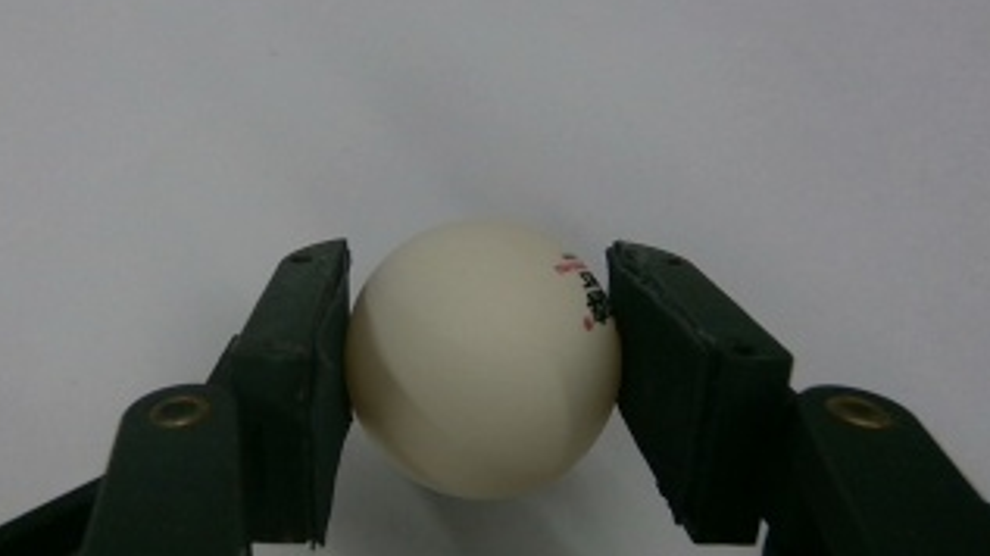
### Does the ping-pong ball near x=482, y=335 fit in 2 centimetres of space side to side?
No

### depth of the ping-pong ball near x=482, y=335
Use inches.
3.2

